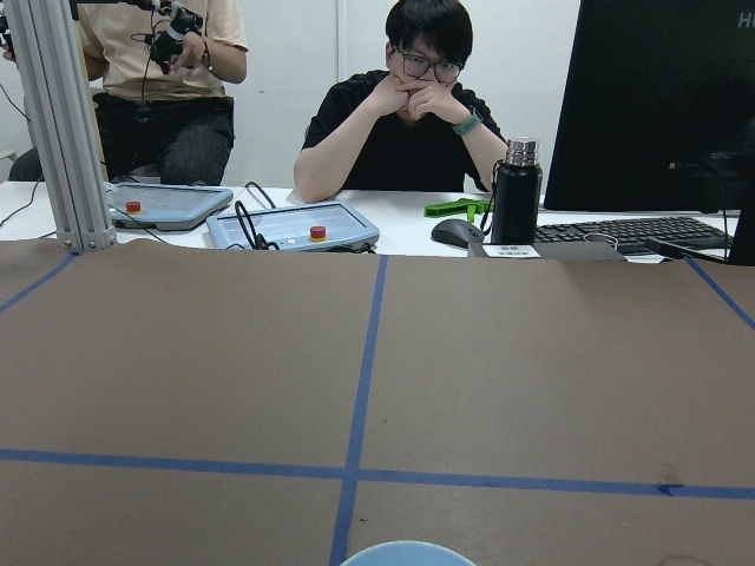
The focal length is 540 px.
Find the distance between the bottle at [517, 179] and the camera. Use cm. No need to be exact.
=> 84 centimetres
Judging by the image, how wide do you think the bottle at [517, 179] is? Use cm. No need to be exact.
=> 7 centimetres
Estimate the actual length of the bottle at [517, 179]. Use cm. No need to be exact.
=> 17 centimetres
